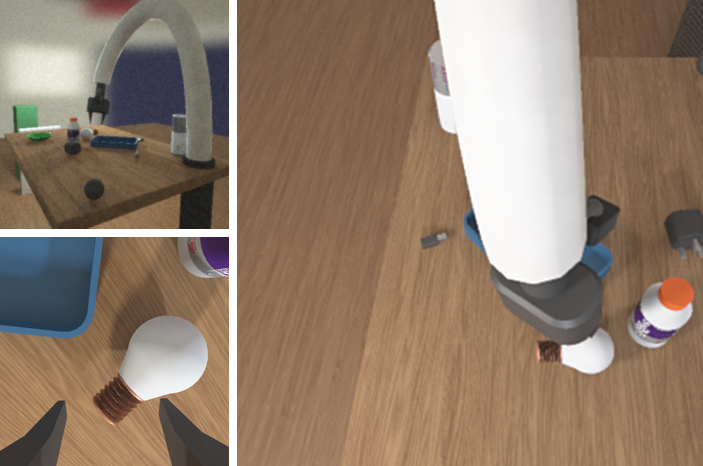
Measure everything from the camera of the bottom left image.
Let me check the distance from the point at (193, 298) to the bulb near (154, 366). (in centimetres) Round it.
7 centimetres
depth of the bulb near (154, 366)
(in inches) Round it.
5 inches
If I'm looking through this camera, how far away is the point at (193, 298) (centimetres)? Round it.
16 centimetres
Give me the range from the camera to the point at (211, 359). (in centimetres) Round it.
18 centimetres
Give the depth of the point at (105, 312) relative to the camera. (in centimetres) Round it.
16 centimetres
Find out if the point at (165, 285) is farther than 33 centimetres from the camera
Nope
